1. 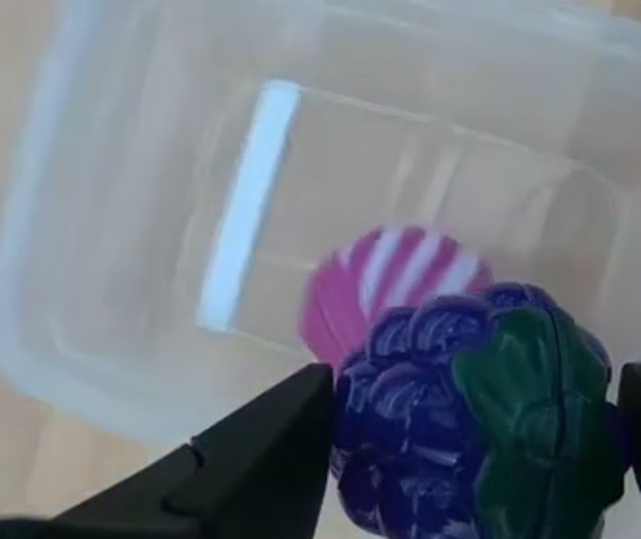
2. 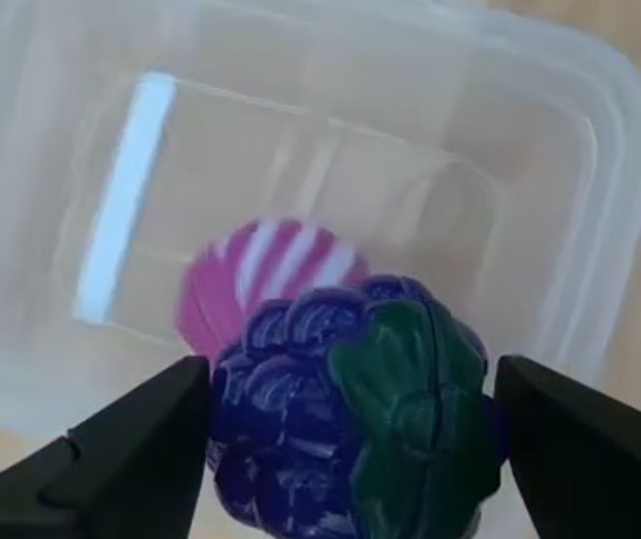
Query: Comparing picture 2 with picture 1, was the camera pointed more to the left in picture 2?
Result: no
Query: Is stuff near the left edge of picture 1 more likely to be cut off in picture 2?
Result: yes
